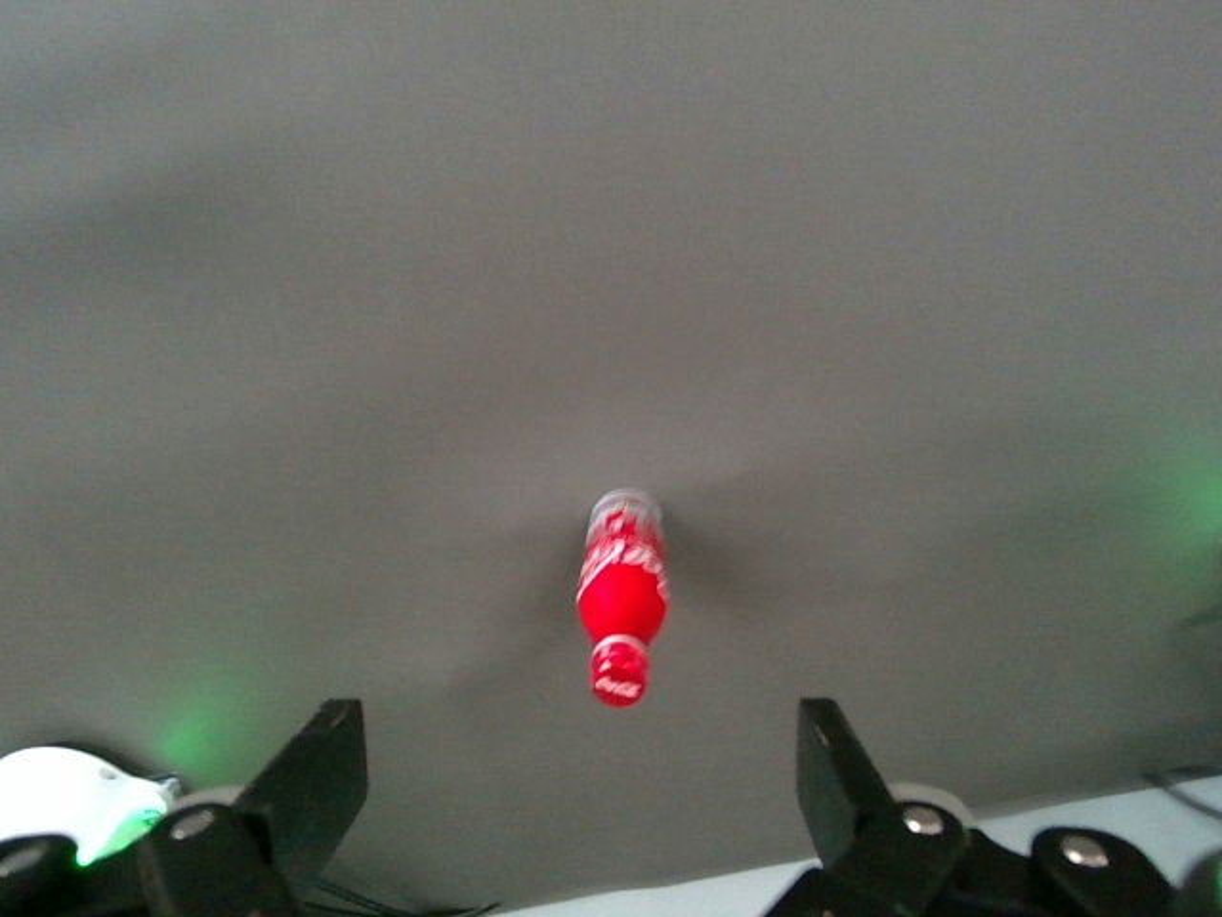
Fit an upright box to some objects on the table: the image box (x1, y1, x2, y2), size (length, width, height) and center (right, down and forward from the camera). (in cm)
red coca-cola bottle: [577, 489, 668, 707], [4.6, 3.3, 19.8], [0.7, 6.4, 42.5] cm

